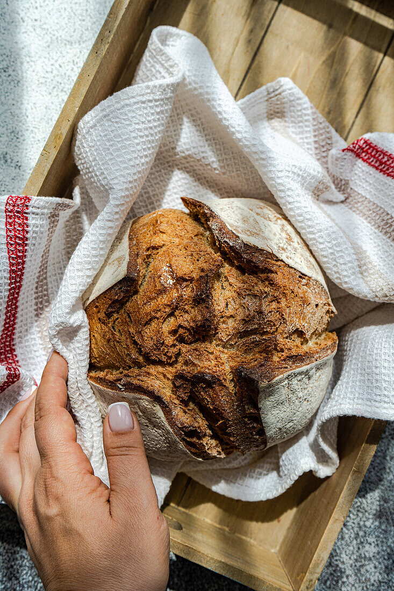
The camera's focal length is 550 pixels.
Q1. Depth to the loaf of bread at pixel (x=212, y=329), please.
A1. roughly 37.7 centimeters

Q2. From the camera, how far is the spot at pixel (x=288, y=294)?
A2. roughly 38.7 centimeters

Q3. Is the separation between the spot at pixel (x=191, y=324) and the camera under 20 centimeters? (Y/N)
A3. N

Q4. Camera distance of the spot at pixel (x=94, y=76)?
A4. roughly 41.9 centimeters

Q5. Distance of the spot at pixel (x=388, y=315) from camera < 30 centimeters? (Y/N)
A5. N

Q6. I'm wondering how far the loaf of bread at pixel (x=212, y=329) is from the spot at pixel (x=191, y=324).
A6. roughly 1.5 centimeters

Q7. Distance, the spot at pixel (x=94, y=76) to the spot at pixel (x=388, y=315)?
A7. roughly 30.2 centimeters

